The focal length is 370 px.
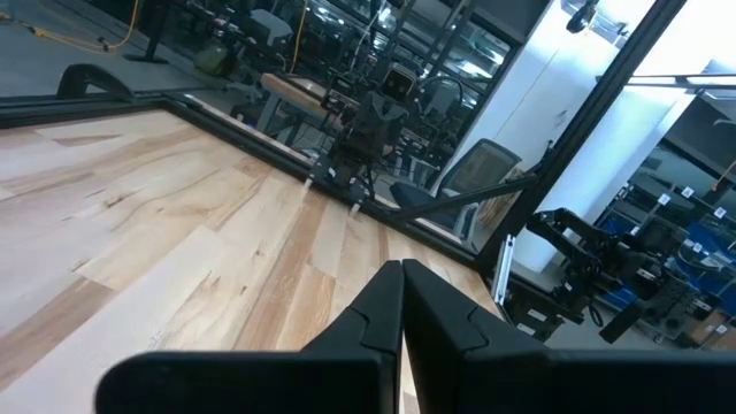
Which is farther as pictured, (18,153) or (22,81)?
(22,81)

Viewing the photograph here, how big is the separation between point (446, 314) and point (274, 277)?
14.58 inches

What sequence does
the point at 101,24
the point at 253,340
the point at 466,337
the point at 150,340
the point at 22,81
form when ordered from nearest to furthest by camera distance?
the point at 466,337, the point at 150,340, the point at 253,340, the point at 22,81, the point at 101,24

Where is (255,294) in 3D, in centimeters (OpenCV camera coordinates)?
(-11.6, 8.5, 37.5)

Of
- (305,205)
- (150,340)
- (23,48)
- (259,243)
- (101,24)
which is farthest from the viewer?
(101,24)

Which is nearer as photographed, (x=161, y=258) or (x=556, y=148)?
(x=161, y=258)

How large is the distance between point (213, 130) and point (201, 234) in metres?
0.37

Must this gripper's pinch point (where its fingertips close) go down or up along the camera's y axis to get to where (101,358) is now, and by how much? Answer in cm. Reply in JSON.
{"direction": "down", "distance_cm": 7.9}

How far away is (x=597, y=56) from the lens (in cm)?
356.0

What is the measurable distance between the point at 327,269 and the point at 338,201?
277mm

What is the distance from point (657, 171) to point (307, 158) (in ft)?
12.92

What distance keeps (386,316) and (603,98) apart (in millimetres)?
791

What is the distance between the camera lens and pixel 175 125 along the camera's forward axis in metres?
0.66

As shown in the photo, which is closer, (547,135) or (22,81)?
(22,81)

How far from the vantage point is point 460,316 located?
0.07 m

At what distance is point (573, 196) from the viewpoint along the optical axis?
3656 millimetres

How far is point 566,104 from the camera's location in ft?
12.05

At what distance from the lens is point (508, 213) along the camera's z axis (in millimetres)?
779

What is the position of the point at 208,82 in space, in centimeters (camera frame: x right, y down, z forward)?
(-187.7, -148.8, 429.2)

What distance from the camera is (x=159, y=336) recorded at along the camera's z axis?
278 mm

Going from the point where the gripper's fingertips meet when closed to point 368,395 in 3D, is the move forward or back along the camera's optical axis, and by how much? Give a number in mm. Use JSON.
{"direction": "back", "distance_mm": 74}

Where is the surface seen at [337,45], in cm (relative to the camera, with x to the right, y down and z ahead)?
(-32.0, -159.7, 359.0)

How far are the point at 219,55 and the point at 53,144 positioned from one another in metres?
4.28

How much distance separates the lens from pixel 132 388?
3.5 cm

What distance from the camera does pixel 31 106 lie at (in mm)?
445

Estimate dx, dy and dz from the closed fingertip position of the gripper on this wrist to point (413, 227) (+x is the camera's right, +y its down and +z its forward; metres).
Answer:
(0.081, 0.016, 0.688)

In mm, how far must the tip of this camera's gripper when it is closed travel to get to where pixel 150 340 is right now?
249
